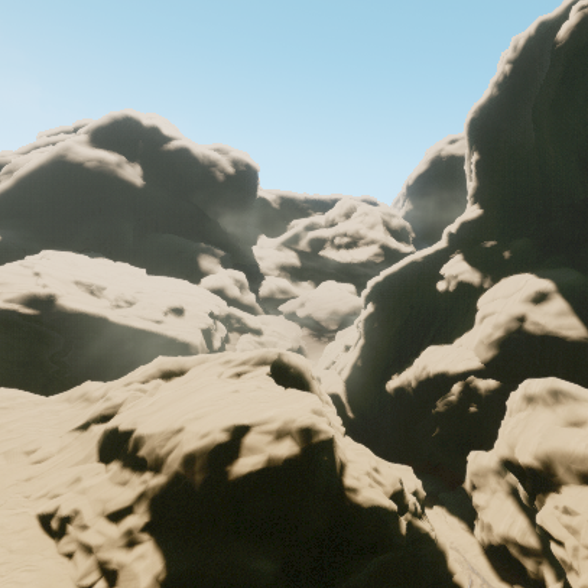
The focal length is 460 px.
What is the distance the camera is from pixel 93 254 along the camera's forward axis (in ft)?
231

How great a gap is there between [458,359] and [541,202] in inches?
751

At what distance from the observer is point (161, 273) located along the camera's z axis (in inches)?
3076

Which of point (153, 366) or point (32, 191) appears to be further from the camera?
point (32, 191)

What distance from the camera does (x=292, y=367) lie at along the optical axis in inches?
836

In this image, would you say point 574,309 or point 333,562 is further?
point 574,309

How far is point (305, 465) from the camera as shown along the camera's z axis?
41.1 ft

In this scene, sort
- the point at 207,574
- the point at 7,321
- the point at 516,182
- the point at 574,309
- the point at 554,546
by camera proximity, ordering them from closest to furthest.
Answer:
the point at 207,574, the point at 554,546, the point at 574,309, the point at 516,182, the point at 7,321

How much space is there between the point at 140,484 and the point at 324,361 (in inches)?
1829

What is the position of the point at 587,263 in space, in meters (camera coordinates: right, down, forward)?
(24.17, -2.46, 35.27)

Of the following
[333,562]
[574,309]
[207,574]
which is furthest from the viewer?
[574,309]

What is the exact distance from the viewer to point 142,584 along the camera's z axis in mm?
11982

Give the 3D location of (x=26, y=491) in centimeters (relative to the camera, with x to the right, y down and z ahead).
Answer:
(-864, 656, 1631)

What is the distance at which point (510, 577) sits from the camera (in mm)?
24158

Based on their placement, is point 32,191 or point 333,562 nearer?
point 333,562

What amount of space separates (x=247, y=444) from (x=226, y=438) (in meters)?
0.70

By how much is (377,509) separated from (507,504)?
55.5 feet

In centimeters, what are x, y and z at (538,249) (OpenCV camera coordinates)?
(2243, -405, 3988)

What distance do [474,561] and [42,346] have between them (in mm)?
41953

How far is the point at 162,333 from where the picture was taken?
49309 millimetres

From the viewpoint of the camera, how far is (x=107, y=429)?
1768cm

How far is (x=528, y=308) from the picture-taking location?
3269cm

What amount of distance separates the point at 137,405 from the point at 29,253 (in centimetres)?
6189
